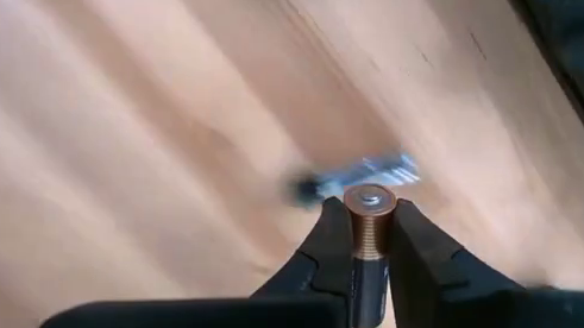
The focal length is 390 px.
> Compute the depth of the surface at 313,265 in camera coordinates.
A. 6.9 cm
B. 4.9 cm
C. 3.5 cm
A
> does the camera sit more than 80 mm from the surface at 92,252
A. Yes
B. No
A
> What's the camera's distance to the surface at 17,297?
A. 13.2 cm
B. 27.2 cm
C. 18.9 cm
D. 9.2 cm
C
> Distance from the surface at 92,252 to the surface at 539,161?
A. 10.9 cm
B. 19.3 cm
B
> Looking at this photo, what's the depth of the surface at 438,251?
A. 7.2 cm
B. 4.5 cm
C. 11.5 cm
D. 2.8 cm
A
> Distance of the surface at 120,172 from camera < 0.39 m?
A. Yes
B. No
A
